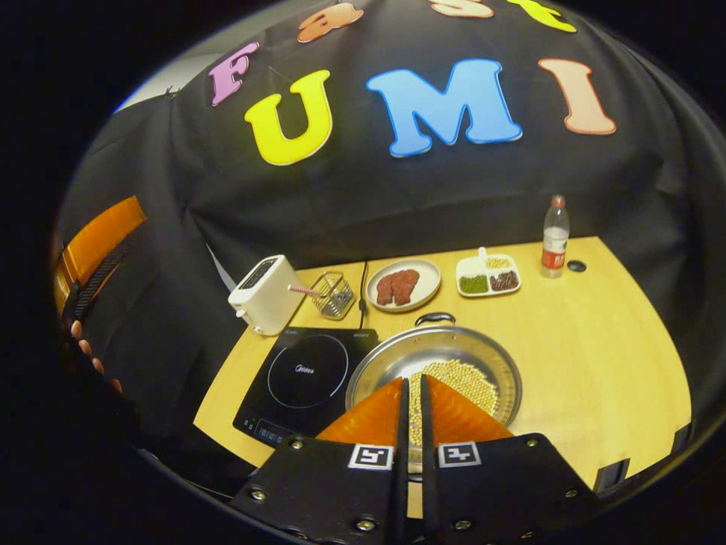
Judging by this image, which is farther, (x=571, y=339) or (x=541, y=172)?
(x=541, y=172)

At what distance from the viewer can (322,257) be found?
0.827m

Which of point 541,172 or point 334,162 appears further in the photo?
point 334,162

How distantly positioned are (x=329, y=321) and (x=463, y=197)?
50.9 centimetres

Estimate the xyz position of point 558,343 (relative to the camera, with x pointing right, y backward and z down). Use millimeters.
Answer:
(368, -334, 157)

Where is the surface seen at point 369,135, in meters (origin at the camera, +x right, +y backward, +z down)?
(-0.002, -0.529, -0.394)

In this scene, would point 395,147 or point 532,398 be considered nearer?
point 532,398

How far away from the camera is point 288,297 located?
0.667 metres

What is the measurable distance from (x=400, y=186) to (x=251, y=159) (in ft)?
1.540

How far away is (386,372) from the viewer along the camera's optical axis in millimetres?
390

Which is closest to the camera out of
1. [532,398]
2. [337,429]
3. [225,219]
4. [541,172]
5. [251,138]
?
[337,429]

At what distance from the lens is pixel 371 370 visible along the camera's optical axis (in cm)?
37.9

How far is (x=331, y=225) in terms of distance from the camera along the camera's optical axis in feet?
2.411

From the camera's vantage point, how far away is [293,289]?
1.808 feet

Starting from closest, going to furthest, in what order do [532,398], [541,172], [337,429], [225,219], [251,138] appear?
[337,429] < [532,398] < [541,172] < [251,138] < [225,219]

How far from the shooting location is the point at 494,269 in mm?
554

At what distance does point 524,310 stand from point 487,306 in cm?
8.7

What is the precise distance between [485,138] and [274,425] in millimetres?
822

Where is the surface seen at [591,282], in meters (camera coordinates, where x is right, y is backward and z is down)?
(0.550, -0.395, 0.025)

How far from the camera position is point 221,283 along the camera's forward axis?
0.842m

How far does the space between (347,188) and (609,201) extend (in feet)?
2.557

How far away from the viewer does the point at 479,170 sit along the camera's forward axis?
1.655 feet

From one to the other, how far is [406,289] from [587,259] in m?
0.531
